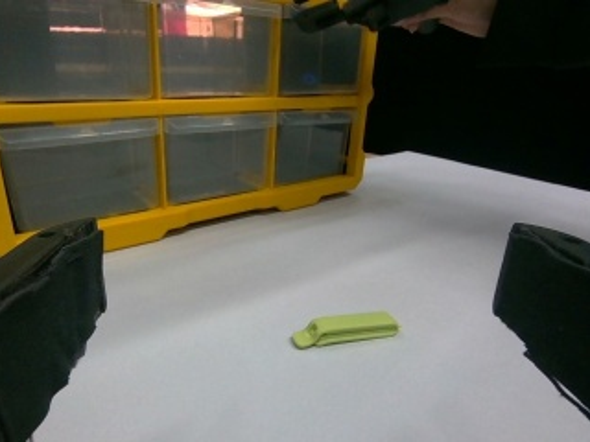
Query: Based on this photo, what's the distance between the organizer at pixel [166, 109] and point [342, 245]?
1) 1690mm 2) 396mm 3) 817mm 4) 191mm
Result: 4)
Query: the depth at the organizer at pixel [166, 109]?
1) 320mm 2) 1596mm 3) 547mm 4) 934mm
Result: 1)
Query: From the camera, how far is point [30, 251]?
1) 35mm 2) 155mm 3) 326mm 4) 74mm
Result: 4)
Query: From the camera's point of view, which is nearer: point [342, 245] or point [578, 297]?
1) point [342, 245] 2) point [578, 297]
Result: 2)
